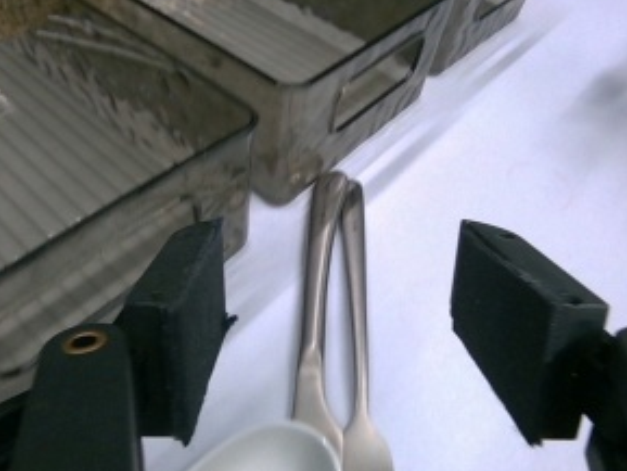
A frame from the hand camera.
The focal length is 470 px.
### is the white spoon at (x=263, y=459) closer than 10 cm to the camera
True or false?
false

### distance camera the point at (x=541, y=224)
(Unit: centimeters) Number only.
26.9

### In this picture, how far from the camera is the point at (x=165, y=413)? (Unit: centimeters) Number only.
7.5

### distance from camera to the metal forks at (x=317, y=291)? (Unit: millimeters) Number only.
218

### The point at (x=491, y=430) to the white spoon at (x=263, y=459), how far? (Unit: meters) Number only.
0.096

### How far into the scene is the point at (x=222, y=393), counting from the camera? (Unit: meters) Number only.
0.191

